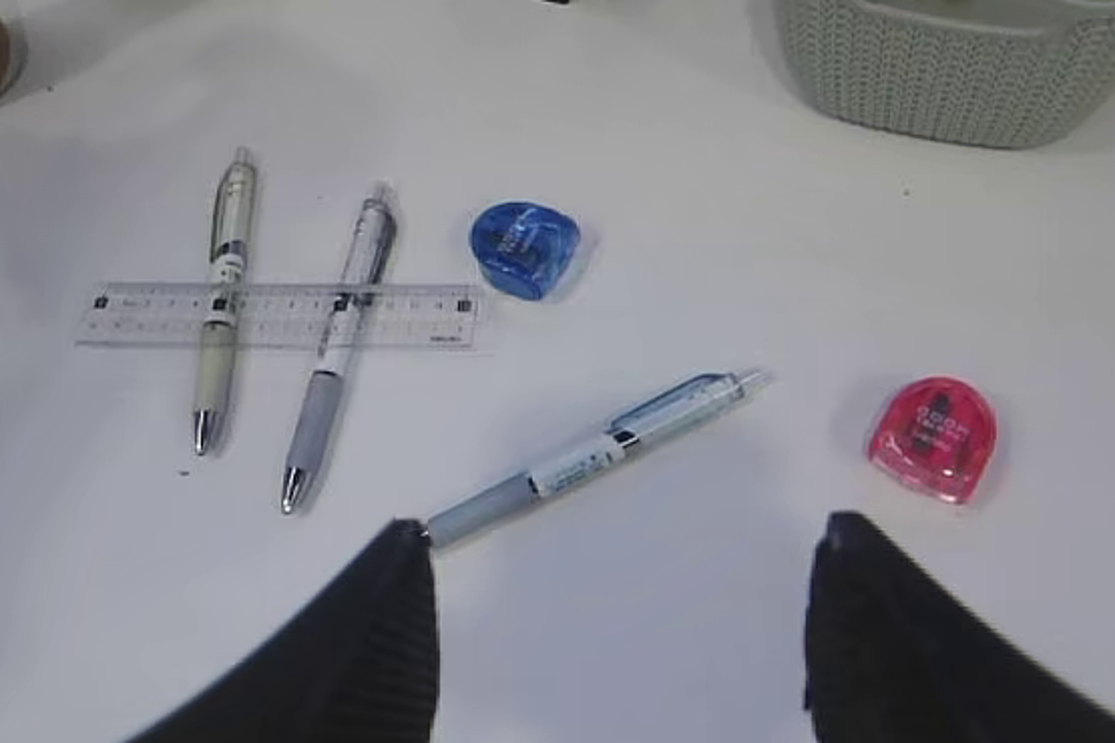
### How wide do my fingers need to spread to hold the blue sharpener seen at [523, 250]? [cm]
I'd put it at 4.3 centimetres.

### Which is more close to camera, the blue sharpener seen at [523, 250] or the pink sharpener seen at [937, 438]?
The pink sharpener, by the look of it.

### Checking: how far is the blue pen seen at [591, 462] from my camera right now? [cm]
Around 35.0 centimetres.

